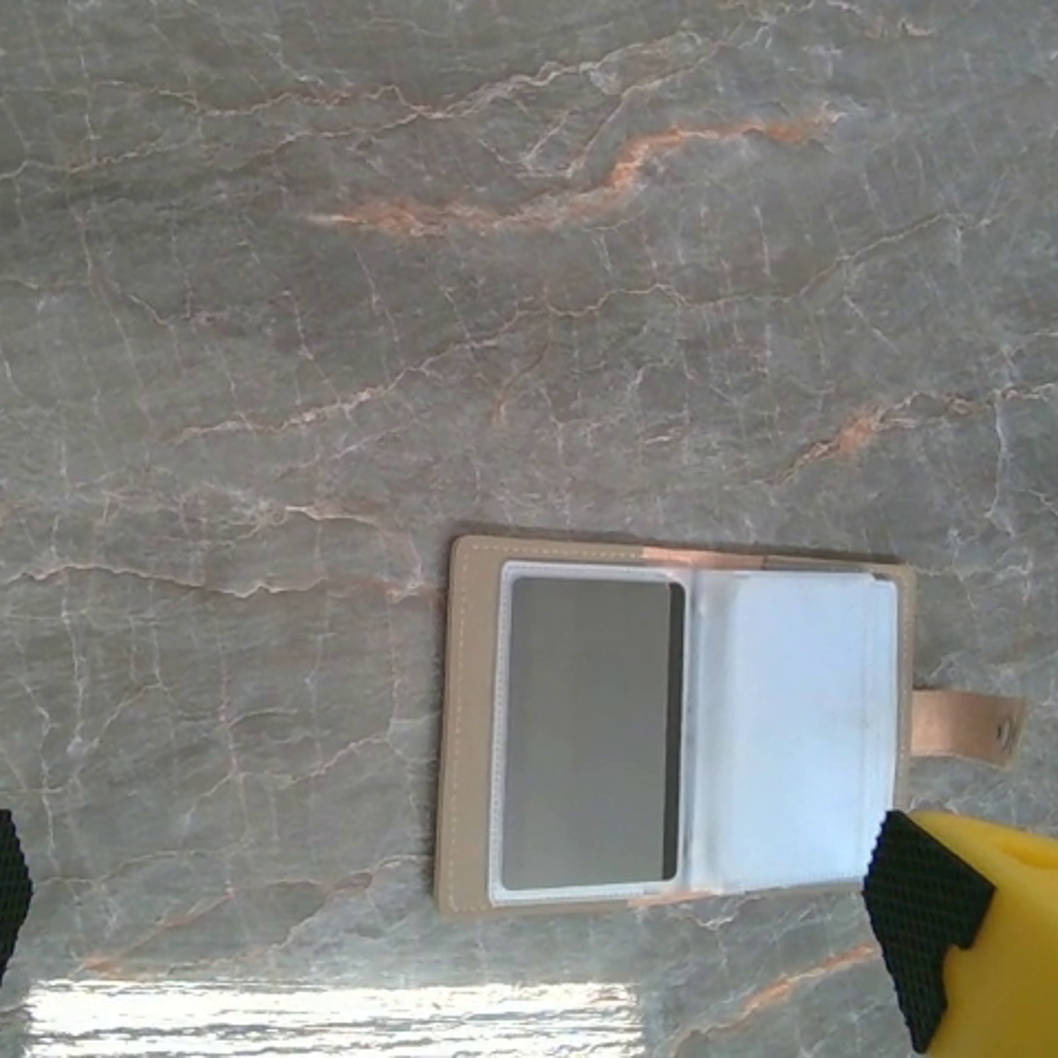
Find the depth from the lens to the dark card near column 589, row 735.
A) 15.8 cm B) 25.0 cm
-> B
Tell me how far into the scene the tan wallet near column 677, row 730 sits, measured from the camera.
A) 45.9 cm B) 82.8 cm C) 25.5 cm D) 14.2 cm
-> C
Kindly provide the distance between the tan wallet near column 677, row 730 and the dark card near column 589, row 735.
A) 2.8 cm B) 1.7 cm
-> A
